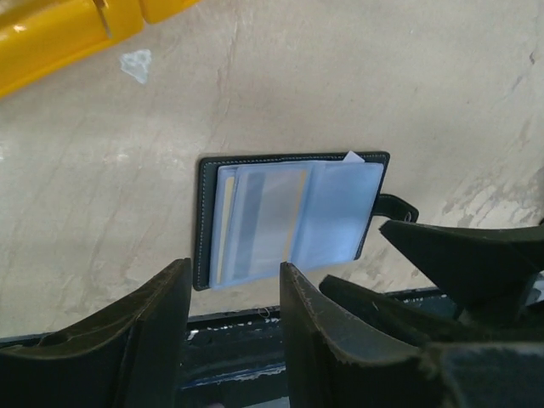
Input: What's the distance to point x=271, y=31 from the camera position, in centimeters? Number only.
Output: 21.5
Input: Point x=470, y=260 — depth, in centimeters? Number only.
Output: 23.6
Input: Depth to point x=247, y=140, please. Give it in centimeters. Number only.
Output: 24.0
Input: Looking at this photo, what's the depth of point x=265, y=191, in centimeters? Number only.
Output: 25.0
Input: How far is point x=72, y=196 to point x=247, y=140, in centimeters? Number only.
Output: 11.1
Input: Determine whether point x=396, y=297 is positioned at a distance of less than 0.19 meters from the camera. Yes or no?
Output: No
